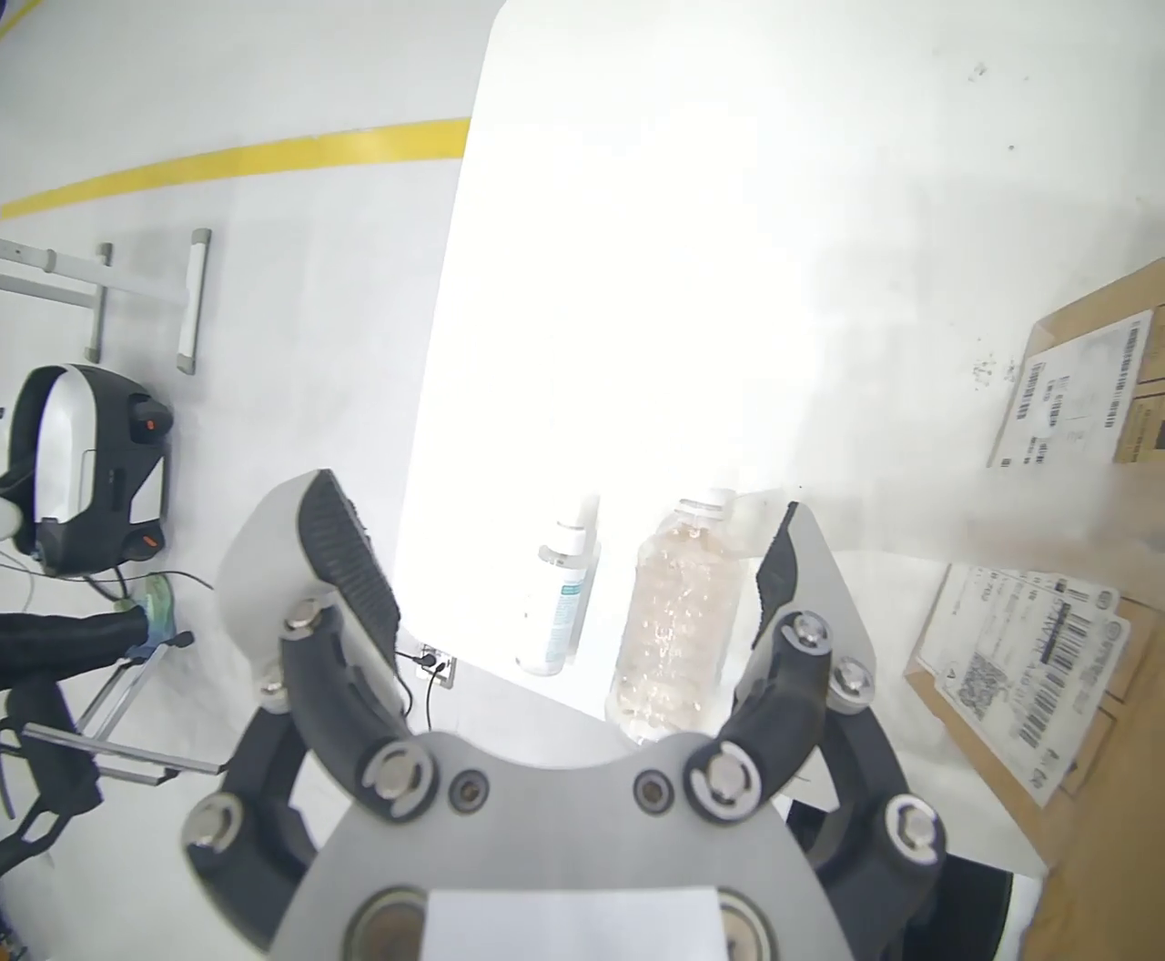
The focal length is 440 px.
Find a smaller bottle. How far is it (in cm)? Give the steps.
Position in the image: (560, 571)
Edges: (538, 675), (567, 524)
Size in pixels = sqrt((567 - 538)^2 + (675 - 524)^2) = 154 px
True size ≈ 11.6 cm
Distance from the camera = focal length * true size / size in pixels = 440 * 11.6 / 154 = 33.1 cm
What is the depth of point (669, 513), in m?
0.324
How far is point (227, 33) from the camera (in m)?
1.312
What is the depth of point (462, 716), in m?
1.091
